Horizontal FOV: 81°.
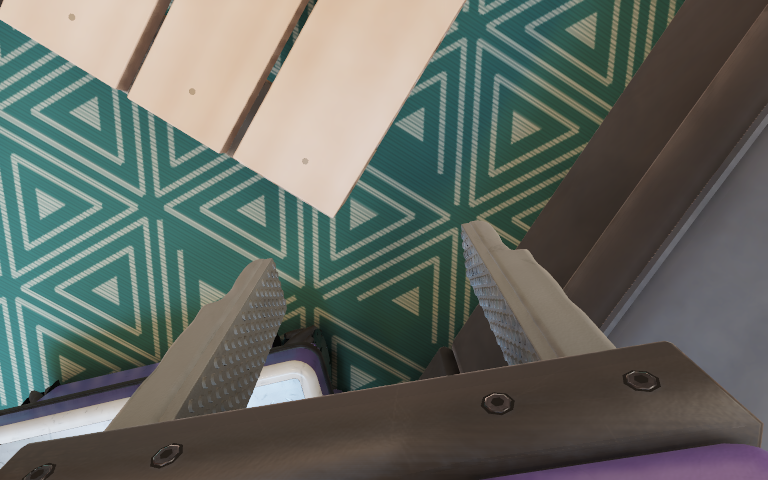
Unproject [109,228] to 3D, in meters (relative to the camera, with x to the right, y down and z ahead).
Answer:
(-0.443, -0.019, 0.723)

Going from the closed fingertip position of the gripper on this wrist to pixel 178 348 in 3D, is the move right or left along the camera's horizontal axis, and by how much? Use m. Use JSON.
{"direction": "left", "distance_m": 0.051}

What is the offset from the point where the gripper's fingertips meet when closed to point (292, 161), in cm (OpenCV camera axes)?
(-7.8, -8.3, 22.4)

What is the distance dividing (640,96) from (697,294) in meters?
0.359

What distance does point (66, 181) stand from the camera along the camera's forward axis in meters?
0.709

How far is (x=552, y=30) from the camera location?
0.661 meters

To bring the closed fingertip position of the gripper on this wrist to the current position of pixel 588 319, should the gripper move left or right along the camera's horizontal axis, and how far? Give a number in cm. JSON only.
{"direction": "right", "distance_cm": 5.1}

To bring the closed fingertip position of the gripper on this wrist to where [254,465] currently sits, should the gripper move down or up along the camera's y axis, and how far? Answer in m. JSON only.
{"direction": "down", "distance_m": 0.020}

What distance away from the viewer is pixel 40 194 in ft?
2.339

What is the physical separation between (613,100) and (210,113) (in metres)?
0.584

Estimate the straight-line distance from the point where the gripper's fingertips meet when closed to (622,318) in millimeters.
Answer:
214

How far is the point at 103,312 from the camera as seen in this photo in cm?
75.1

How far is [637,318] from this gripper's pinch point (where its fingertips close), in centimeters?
21.7

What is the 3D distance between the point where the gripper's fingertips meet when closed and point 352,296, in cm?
56.6

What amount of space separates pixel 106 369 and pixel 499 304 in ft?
2.789

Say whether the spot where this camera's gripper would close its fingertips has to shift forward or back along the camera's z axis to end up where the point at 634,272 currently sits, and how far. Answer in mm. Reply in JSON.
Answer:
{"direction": "forward", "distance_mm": 128}

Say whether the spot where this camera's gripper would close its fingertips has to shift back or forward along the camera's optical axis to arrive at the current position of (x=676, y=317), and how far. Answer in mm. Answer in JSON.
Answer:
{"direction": "forward", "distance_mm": 109}

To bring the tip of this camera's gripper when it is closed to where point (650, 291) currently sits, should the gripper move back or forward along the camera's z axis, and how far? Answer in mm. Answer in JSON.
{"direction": "forward", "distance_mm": 117}

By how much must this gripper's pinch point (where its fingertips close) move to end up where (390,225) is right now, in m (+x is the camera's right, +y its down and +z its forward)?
(0.016, -0.035, 0.534)

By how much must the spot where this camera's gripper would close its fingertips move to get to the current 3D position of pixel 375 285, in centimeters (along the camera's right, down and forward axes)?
(-0.9, 6.4, 55.4)
